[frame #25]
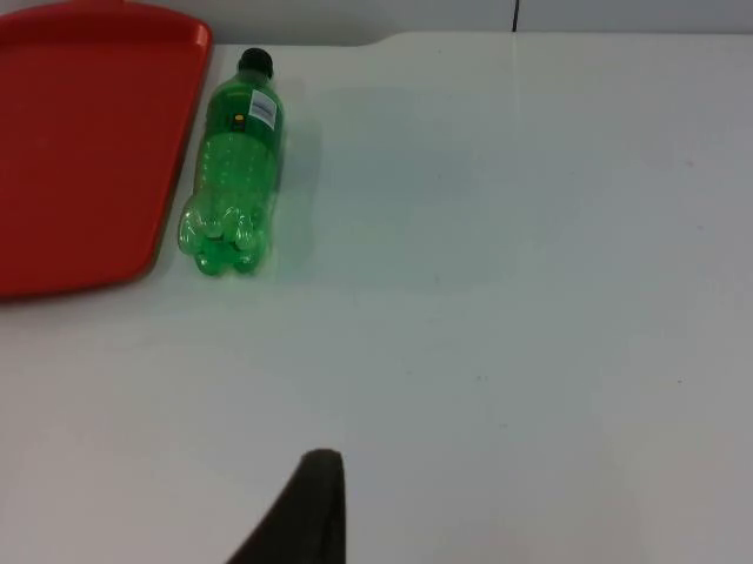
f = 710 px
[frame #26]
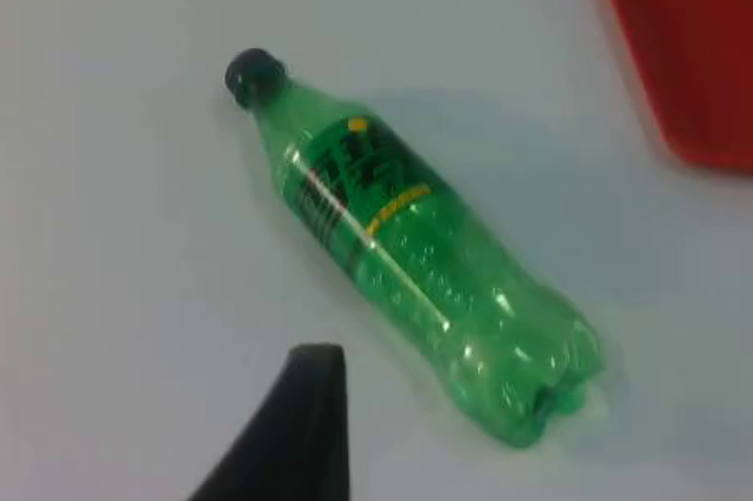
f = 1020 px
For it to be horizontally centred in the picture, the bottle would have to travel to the left.
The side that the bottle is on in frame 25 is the left.
